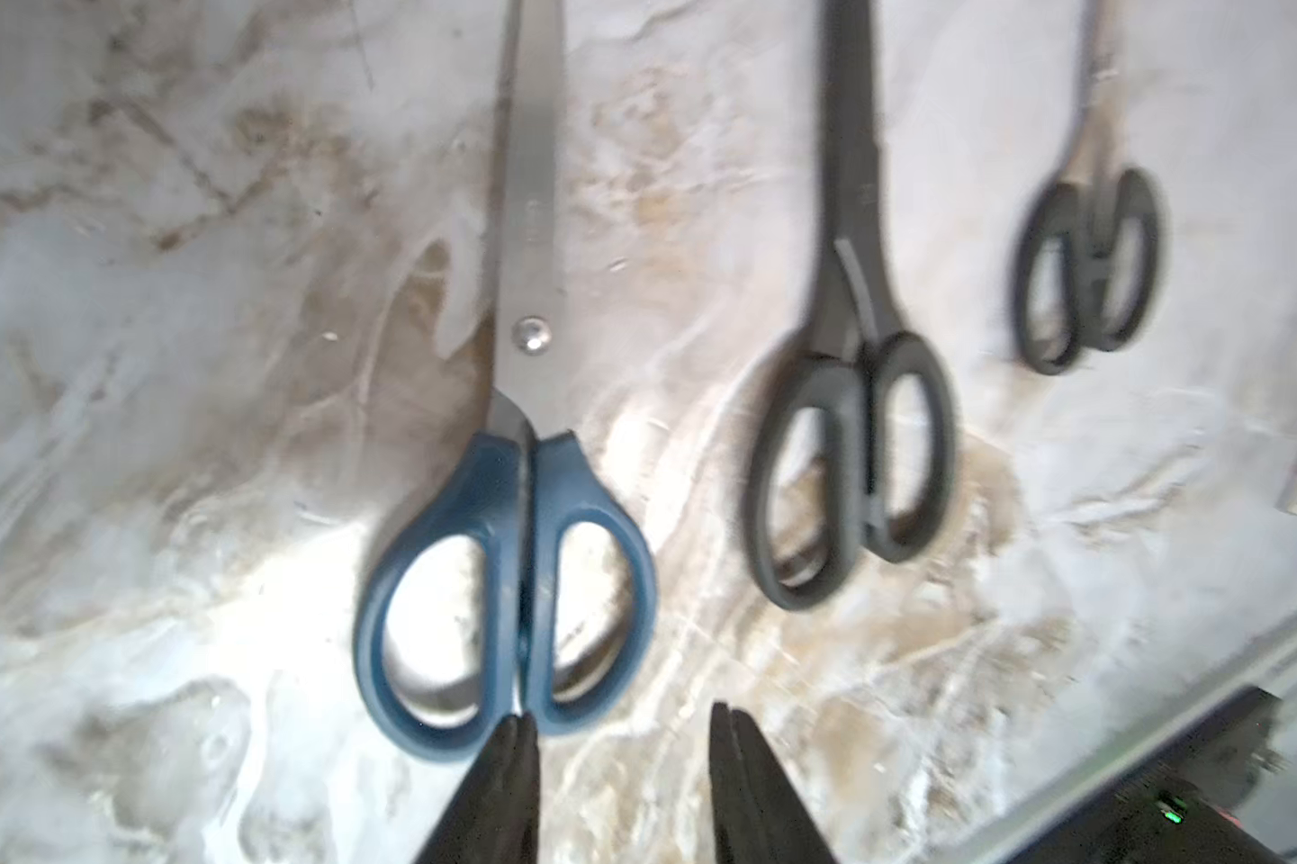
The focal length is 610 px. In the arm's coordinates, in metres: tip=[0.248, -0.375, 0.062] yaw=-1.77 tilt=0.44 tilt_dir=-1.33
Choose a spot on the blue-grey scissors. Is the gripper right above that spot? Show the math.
Blue-grey scissors: at (522, 488)
Where the gripper would land: (557, 592)
Error right in the picture: about -0.006 m
Error up in the picture: about 0.022 m
Picture right, in the arm's axes = (cos(yaw), sin(yaw)) = (cos(-1.77), sin(-1.77)) = (-0.198, -0.980)
Picture up, in the arm's axes = (-sin(yaw), cos(yaw)) = (0.980, -0.198)
Move = error right * picture right + error up * picture up = -0.006 * (-0.198, -0.980) + 0.022 * (0.980, -0.198) = (0.023, 0.002) m
New position = tip + move = (0.248, -0.375) + (0.023, 0.002) = (0.271, -0.373) m
Length of the move = sqrt(0.023^2 + 0.002^2) = 0.023 m
Lined up (within 0.02 m)? 0.023 >= 0.02, so no
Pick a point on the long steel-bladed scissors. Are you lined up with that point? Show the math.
Long steel-bladed scissors: at (864, 353)
Where the gripper would land: (557, 592)
Error right in the picture: about 0.079 m
Error up in the picture: about 0.042 m
Picture right, in the arm's axes = (cos(yaw), sin(yaw)) = (cos(-1.77), sin(-1.77)) = (-0.198, -0.980)
Picture up, in the arm's axes = (-sin(yaw), cos(yaw)) = (0.980, -0.198)
Move = error right * picture right + error up * picture up = 0.079 * (-0.198, -0.980) + 0.042 * (0.980, -0.198) = (0.026, -0.086) m
New position = tip + move = (0.248, -0.375) + (0.026, -0.086) = (0.274, -0.461) m
Length of the move = sqrt(0.026^2 + (-0.086)^2) = 0.090 m
Lined up (within 0.02 m)? 0.090 >= 0.02, so no
